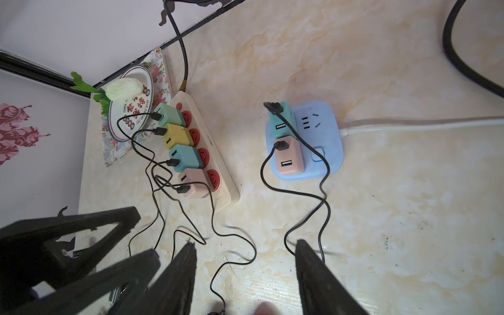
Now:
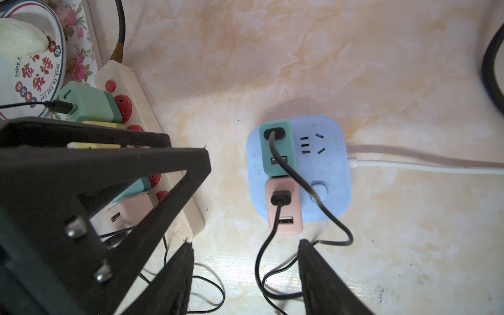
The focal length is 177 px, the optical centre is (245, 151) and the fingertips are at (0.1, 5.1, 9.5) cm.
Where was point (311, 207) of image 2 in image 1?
[313, 167]
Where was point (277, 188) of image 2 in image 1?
[277, 141]
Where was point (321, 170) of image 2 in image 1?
[319, 138]
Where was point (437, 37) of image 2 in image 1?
[404, 33]
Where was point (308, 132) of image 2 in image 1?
[307, 113]
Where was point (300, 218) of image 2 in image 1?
[296, 161]
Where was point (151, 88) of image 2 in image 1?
[202, 106]
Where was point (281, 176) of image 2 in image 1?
[283, 136]
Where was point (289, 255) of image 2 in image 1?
[304, 213]
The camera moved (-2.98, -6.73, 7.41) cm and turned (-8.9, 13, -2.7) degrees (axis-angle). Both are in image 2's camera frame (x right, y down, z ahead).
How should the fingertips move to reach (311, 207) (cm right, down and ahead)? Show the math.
In image 1: (313, 167)
Lens distortion: small
Without the rotation = (313, 167) rotated by (8.9, -13, 2.7) degrees = (270, 141)
Shift in y = 141 - 207 = -66 px
Pixels from centre = 141 - 151 = -10 px
Depth = (focal length * move down - pixels from centre * move ahead) / shift = (177 * (-6.73) - (-10) * 7.41) / (-66) = (-1191.21 - (-74.1)) / (-66) = -1117.11 / (-66) = 16.9 cm
Right of the camera ≈ 6.3 cm
Down from the camera ≈ 5.0 cm
From the fingertips = (right, down, depth) - fingertips = (6.3, 5.0, 16.9) - (0.1, 5.1, 9.5) = (6.2, -0.1, 7.4) cm
Would closing now pinch that exact spot? no
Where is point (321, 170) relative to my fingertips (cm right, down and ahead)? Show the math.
In image 1: (319, 138)
Lens distortion: small
Without the rotation = (319, 138) rotated by (8.9, -13, 2.7) degrees = (277, 114)
Shift in y = 114 - 170 = -56 px
Pixels from centre = 114 - 151 = -37 px
Depth = (focal length * move down - pixels from centre * move ahead) / shift = (177 * (-6.73) - (-37) * 7.41) / (-56) = (-1191.21 - (-274.17)) / (-56) = -917.04 / (-56) = 16.4 cm
Right of the camera ≈ 7.1 cm
Down from the camera ≈ 1.6 cm
From the fingertips = (right, down, depth) - fingertips = (7.1, 1.6, 16.4) - (0.1, 5.1, 9.5) = (7.0, -3.5, 6.9) cm
Would closing now pinch that exact spot? no
